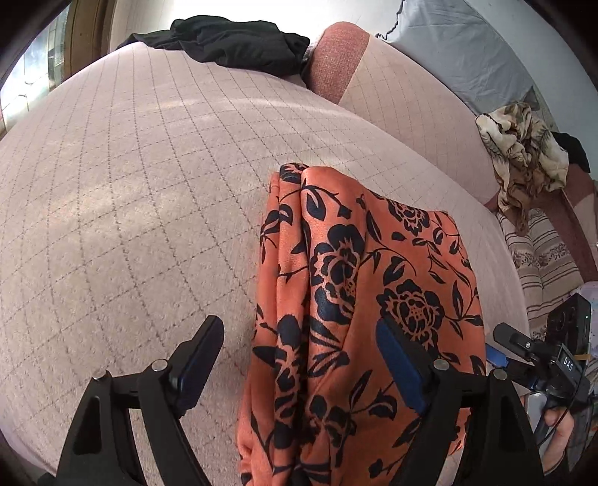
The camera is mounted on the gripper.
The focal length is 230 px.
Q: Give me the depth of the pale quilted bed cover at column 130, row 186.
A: Approximately 13.4 centimetres
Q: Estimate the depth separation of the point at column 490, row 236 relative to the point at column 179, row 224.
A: Approximately 27.8 centimetres
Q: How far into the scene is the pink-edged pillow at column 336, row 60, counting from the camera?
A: Approximately 36.4 centimetres
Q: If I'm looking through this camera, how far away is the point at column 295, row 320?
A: Approximately 11.4 centimetres
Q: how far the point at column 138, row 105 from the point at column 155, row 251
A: Approximately 20.5 centimetres
